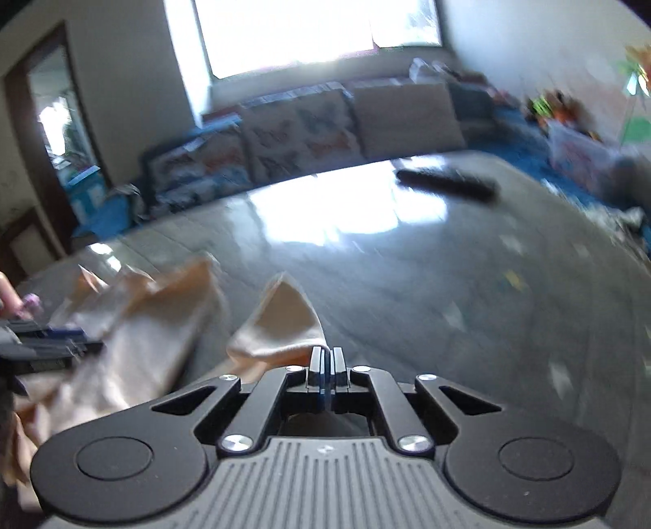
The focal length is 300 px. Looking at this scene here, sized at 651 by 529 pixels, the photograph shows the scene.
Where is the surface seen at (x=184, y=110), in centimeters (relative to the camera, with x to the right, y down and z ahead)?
(-90.5, -110.7, 155.6)

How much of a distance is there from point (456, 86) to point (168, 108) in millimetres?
1843

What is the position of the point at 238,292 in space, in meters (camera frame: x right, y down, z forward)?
(-0.086, 0.010, 0.291)

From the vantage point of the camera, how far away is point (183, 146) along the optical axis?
156.3 cm

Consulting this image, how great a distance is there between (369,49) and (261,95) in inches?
40.16

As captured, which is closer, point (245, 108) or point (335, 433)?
point (335, 433)

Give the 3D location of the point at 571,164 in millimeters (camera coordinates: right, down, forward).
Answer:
(1103, -531, 937)

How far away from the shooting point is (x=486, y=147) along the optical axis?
142.5cm

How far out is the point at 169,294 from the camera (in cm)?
29.6

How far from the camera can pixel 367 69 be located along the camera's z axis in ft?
6.505

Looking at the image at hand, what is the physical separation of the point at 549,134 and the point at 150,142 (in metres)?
2.339

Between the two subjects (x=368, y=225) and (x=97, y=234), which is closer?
(x=368, y=225)

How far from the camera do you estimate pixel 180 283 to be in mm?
294

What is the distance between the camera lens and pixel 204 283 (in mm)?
292

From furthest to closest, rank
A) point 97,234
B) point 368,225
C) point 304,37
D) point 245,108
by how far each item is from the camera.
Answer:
point 304,37, point 245,108, point 97,234, point 368,225

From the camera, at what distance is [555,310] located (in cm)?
19.3

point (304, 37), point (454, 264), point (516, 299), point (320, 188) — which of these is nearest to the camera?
point (516, 299)

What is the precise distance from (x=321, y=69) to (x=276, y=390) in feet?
8.361

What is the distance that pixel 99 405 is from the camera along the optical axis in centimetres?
19.9

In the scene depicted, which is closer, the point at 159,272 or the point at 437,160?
the point at 159,272

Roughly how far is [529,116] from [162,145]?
223.1 centimetres

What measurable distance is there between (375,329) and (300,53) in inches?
103.91

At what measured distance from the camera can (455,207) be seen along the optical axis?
34.2 centimetres
